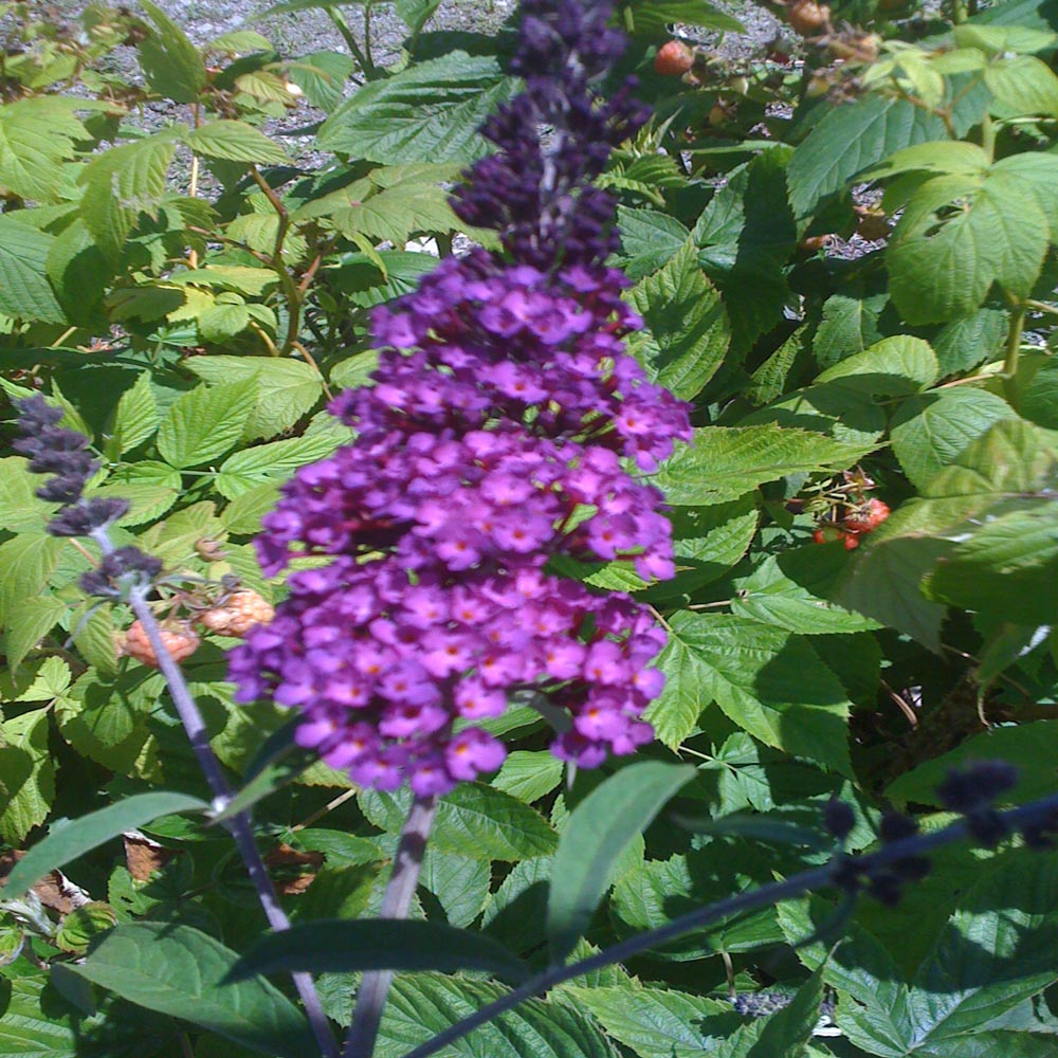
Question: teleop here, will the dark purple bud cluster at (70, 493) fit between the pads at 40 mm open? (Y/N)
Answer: Y

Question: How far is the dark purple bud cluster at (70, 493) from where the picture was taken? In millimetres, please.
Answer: 330

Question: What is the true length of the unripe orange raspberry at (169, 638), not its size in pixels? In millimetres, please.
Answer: 19

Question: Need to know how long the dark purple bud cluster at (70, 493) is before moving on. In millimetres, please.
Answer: 47

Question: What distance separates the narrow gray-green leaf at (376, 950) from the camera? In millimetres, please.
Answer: 268

